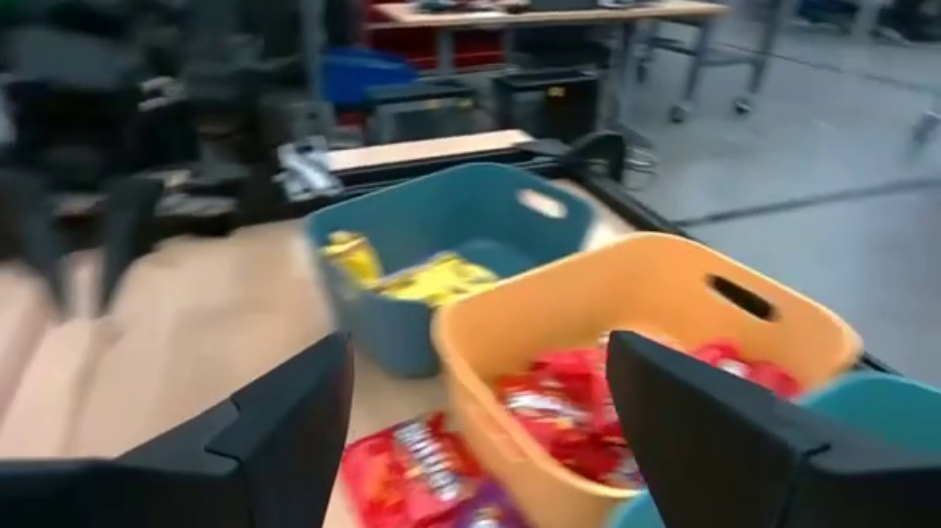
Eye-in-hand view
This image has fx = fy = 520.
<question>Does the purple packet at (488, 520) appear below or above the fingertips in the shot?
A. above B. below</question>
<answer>B.</answer>
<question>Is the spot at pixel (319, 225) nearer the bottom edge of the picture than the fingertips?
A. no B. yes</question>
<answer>A.</answer>
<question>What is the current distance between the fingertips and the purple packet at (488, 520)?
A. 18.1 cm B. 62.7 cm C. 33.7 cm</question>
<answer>A.</answer>
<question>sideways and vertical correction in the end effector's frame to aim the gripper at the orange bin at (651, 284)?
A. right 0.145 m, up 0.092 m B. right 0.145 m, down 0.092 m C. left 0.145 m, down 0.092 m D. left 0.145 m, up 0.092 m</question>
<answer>B.</answer>
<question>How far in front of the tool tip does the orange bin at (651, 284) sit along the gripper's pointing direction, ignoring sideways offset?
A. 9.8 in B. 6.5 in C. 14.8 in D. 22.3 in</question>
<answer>A.</answer>
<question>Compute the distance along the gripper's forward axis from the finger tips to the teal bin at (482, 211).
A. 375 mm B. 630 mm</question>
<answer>A.</answer>
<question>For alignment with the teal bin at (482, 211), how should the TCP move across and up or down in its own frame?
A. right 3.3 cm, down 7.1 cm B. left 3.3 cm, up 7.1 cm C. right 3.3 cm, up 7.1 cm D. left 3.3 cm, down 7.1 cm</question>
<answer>A.</answer>
